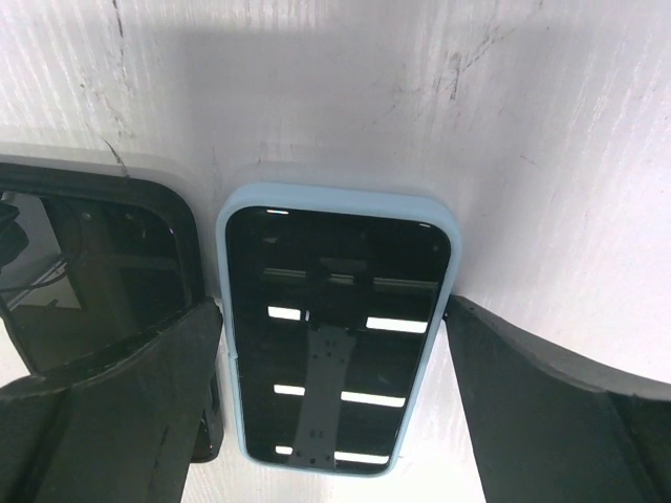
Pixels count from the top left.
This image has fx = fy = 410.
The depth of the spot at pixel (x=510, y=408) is 3.7 in.
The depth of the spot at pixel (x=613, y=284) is 5.6 in.
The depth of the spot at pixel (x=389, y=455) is 7.6 in.
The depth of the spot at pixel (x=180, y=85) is 4.4 in.
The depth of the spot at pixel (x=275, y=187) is 4.9 in.
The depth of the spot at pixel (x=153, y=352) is 3.7 in.
